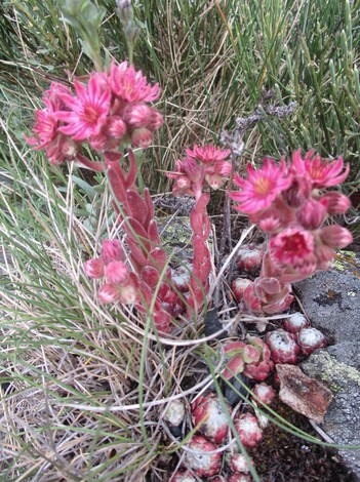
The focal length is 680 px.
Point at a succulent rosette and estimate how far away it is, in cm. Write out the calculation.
Position in the image: (248, 359)
Endpoints: (227, 357), (273, 363)
Apparent span = √((273 − 227)² + (363 − 357)²) = 46 px
Real span ≈ 1.7 cm
Distance from the camera = focal length × real span / apparent span = 680 × 1.7 / 46 = 25.1 cm
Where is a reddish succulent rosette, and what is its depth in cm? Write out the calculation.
Position in the image: (211, 416)
Endpoints: (204, 396), (221, 442)
Apparent span = √((221 − 204)² + (442 − 396)²) = 49 px
Real span ≈ 1.8 cm
Distance from the camera = focal length × real span / apparent span = 680 × 1.8 / 49 = 25.0 cm
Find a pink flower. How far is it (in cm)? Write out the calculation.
Position in the image: (86, 109)
Endpoints: (72, 136), (105, 74)
Apparent span = √((105 − 72)² + (136 − 74)²) = 70 px
Real span ≈ 2.2 cm
Distance from the camera = focal length × real span / apparent span = 680 × 2.2 / 70 = 21.4 cm
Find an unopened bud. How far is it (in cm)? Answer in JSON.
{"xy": [311, 214], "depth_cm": 19.7}
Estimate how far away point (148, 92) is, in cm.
22.0
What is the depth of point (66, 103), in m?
0.221
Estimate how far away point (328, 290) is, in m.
0.285
